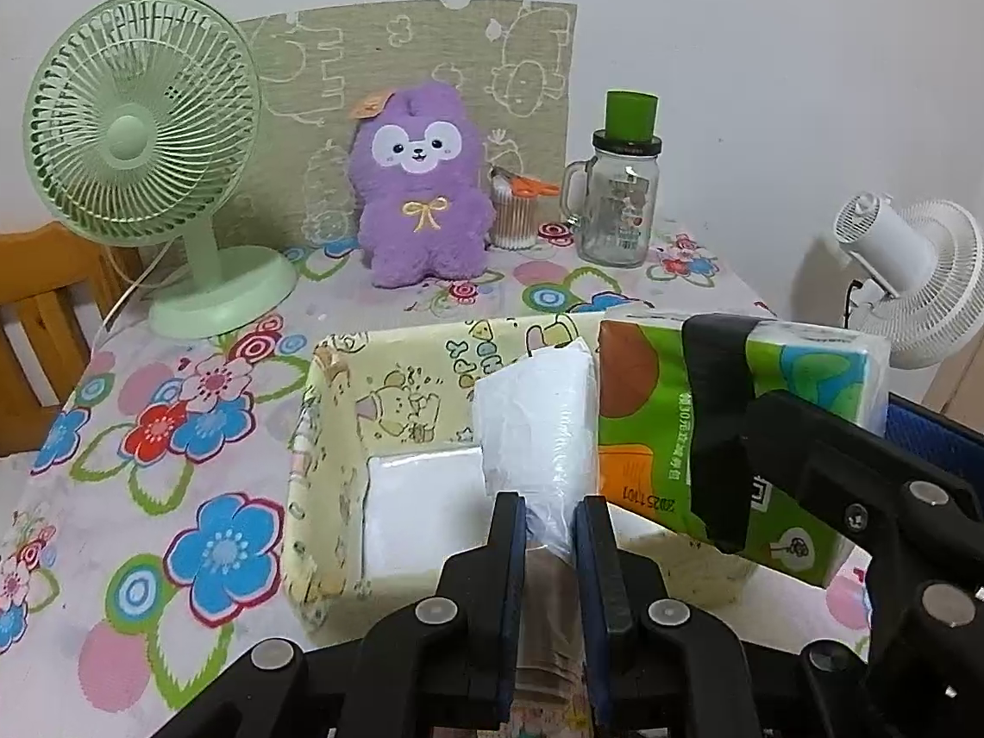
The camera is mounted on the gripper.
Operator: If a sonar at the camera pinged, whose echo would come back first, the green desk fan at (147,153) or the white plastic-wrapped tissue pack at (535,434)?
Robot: The white plastic-wrapped tissue pack.
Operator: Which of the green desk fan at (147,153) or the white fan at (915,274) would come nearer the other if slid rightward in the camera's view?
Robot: The green desk fan.
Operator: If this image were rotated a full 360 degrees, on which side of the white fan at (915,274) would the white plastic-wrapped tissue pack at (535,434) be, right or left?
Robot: Left.
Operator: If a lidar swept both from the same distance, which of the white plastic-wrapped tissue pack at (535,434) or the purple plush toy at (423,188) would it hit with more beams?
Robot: The purple plush toy.
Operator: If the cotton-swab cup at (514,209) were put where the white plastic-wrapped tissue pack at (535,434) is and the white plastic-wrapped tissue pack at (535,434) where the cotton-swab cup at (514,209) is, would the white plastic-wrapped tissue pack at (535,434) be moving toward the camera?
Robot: No.
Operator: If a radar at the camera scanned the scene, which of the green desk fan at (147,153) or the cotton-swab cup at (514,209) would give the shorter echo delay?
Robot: The green desk fan.
